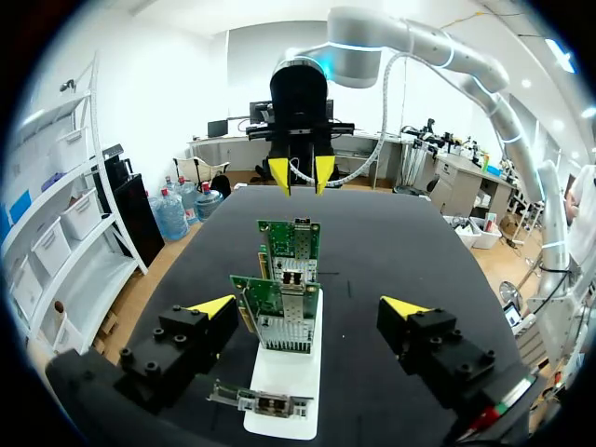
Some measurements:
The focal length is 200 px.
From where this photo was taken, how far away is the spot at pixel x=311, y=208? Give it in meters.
Around 0.53 m

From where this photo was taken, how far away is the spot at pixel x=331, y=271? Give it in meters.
Around 0.34 m

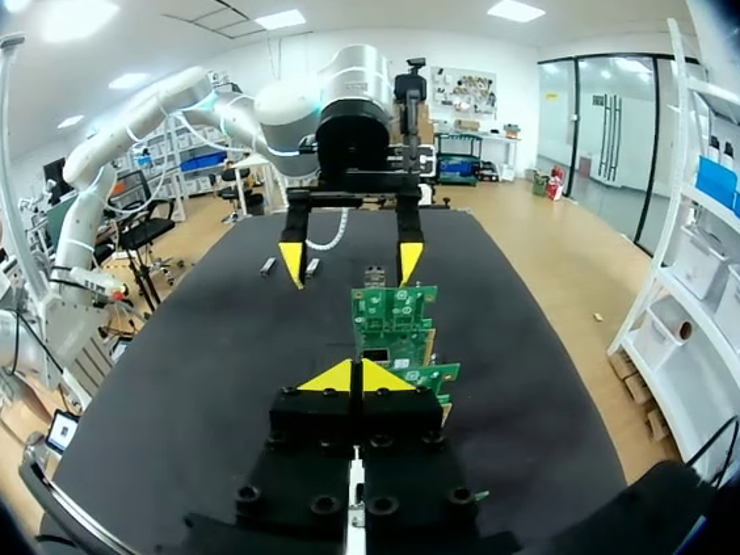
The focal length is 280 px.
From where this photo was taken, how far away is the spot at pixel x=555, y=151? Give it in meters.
Around 3.40 m

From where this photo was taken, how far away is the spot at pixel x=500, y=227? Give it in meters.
Around 2.41 m

